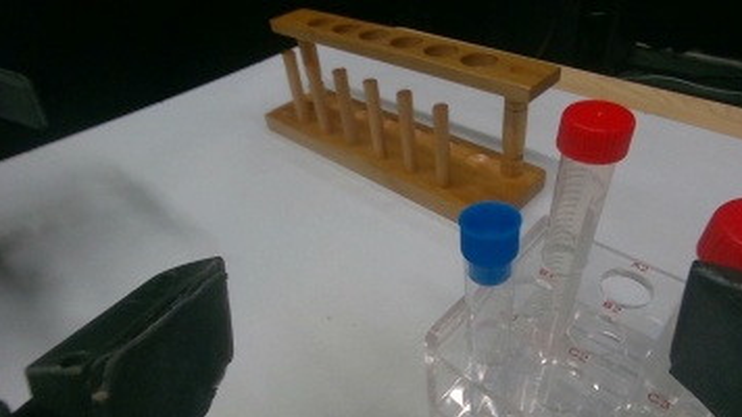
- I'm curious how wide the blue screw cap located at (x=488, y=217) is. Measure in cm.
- 1.4 centimetres.
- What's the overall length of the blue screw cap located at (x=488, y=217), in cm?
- 2.2 centimetres.
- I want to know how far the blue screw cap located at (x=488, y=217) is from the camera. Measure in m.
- 0.119 metres.
